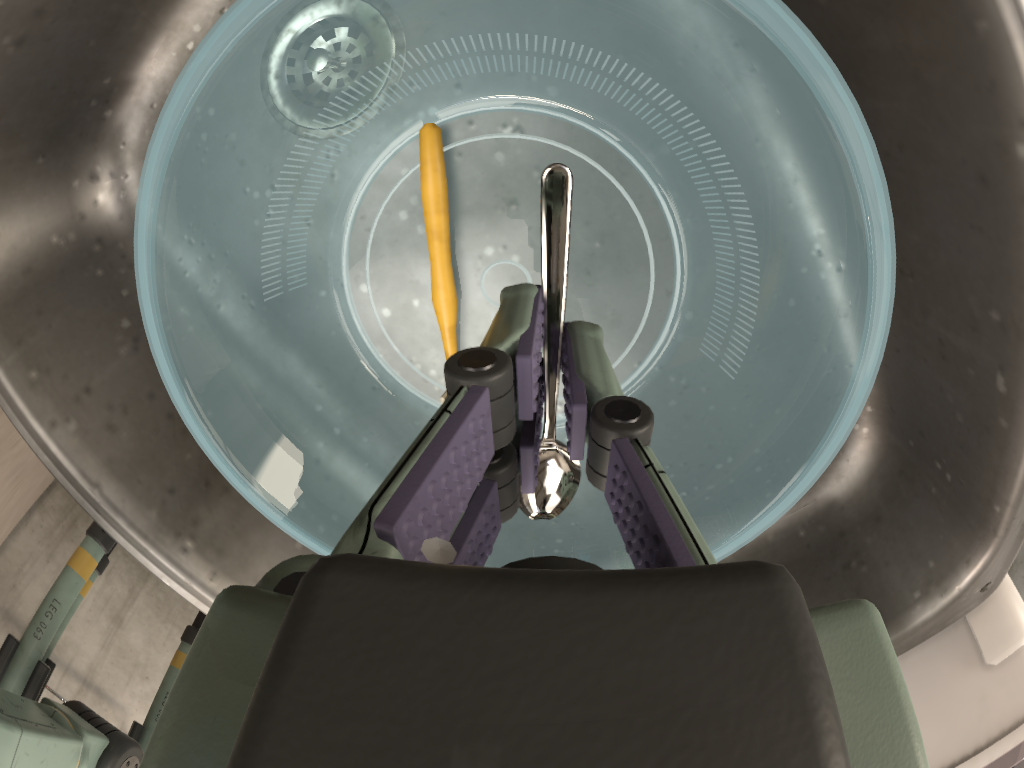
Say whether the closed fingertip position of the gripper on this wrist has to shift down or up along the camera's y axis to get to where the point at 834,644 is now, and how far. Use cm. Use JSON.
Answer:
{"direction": "down", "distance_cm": 3.2}

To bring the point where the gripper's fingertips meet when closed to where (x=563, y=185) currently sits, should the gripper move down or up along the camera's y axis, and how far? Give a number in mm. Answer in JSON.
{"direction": "up", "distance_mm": 53}

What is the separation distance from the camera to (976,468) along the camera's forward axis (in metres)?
0.12

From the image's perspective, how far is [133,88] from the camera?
141 mm

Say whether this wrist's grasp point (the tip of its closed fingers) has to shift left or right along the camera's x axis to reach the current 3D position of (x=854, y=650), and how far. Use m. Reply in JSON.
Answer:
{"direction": "right", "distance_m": 0.024}

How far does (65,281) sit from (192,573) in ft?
0.60

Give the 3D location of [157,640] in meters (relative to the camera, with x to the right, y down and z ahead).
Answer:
(-1.552, 1.123, 1.201)

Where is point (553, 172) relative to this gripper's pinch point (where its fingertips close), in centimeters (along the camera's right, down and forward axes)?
(-0.1, -5.6, -1.9)

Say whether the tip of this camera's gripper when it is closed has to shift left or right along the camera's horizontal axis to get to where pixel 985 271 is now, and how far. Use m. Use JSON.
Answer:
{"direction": "right", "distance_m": 0.151}

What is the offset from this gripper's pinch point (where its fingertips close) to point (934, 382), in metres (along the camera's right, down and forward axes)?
(0.199, 0.003, 0.011)

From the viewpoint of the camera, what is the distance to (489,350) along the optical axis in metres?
0.10

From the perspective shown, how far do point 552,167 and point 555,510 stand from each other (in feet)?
0.44

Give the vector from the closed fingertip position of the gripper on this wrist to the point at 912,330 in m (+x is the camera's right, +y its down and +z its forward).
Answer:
(0.183, -0.022, 0.014)

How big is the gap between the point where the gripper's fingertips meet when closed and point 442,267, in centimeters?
9.4

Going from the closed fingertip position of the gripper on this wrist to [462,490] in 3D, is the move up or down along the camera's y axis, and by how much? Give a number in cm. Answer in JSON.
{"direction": "down", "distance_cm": 2.4}

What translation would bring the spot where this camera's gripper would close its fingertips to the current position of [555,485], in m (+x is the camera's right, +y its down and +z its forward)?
(0.006, 0.047, 0.047)

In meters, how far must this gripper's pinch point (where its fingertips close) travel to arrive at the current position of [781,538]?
0.27

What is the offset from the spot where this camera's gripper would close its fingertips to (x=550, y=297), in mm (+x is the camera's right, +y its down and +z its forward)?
(-1, -22, -1)

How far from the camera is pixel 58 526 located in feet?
3.40
